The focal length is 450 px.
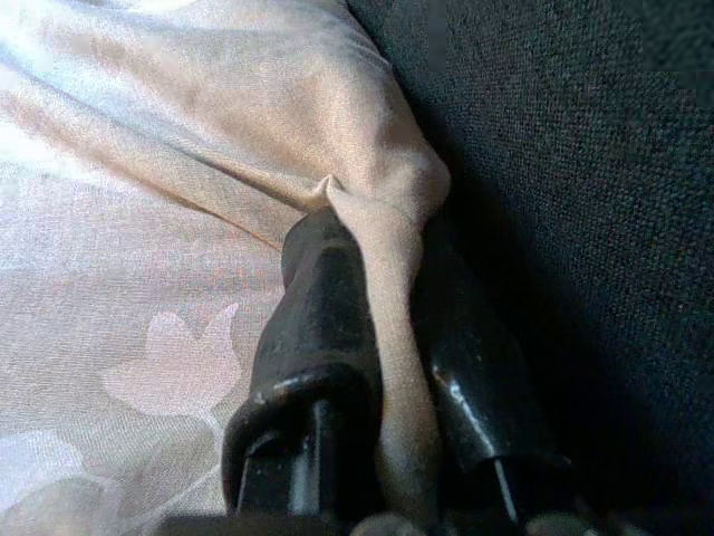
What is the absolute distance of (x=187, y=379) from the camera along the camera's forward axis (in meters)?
0.09

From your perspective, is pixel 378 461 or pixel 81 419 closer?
pixel 378 461

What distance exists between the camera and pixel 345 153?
0.285 feet

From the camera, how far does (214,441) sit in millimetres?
85

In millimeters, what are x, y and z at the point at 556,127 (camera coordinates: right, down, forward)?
(39, -26, 86)

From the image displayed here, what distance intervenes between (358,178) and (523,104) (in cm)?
3.8

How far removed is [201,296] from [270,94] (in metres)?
0.05

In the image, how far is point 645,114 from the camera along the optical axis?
0.233 ft

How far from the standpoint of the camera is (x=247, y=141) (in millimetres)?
99

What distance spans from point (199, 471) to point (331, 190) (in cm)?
5.8

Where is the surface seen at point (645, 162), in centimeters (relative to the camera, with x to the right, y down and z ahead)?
(4.9, -1.7, 7.3)

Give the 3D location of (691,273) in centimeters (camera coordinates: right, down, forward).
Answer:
(5.6, 0.2, 7.3)

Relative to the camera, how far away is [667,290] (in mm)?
77

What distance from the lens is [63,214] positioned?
0.10 meters

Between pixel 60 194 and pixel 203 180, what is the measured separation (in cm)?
3.6

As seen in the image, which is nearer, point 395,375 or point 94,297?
point 395,375

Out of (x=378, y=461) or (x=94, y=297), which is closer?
(x=378, y=461)

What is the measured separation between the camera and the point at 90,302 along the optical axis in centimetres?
9.6

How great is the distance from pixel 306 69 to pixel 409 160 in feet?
0.10

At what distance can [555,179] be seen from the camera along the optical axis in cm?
8.8

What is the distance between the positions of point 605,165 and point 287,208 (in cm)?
6.2
